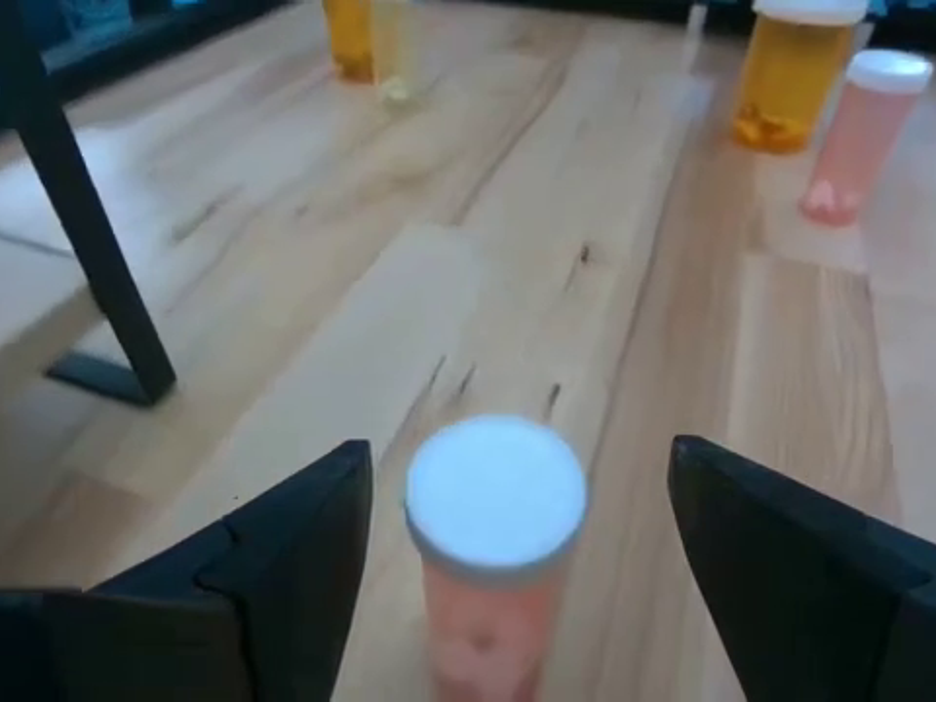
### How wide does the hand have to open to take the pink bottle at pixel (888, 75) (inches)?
around 0.9 inches

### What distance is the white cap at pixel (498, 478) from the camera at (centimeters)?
around 9.1 centimeters

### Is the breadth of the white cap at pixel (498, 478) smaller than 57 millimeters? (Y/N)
Y

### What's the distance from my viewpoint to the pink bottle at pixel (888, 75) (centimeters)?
around 22.2 centimeters

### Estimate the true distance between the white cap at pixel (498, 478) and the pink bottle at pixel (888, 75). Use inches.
around 9.0 inches

